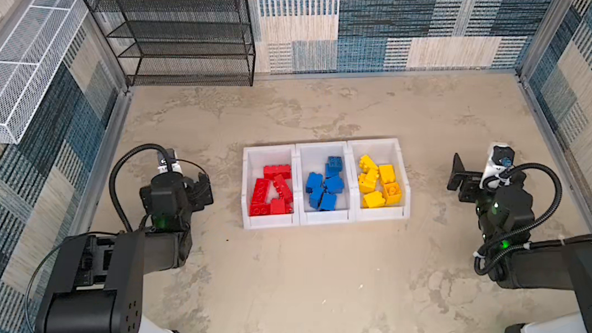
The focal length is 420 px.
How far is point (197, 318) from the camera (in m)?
0.821
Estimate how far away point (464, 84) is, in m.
1.212
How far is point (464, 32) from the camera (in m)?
1.166
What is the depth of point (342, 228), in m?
0.939
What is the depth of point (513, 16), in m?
1.123
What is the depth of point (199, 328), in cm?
81.0
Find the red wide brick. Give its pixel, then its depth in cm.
(271, 172), 99.5 cm
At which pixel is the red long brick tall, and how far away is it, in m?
(259, 206), 0.942 m
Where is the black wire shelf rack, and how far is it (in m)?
(168, 22), 1.118 m
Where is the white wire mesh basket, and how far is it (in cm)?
(1, 108), 71.3 cm
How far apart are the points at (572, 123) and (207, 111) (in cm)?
94.9
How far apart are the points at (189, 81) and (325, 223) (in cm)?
60.6
